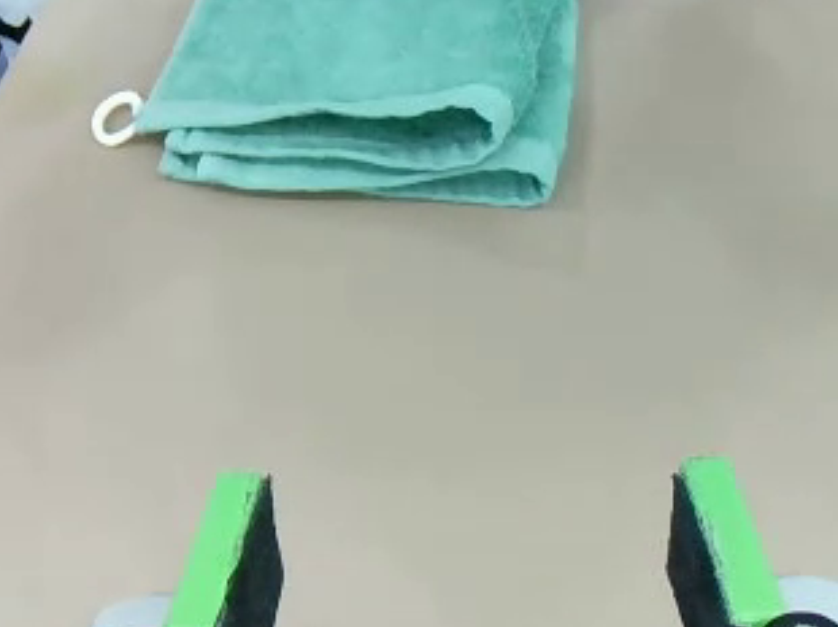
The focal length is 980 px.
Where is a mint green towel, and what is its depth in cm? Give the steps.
Location: (317, 79)
Endpoints: (175, 45), (575, 68)
Size in the image = √((575 - 175)² + (68 - 45)²) = 401 px
Real size ≈ 19.3 cm
Distance from the camera = focal length × real size / size in the image = 980 × 19.3 / 401 = 47.2 cm
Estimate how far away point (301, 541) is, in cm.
33.7
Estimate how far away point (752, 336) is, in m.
0.38
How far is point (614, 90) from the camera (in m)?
0.46
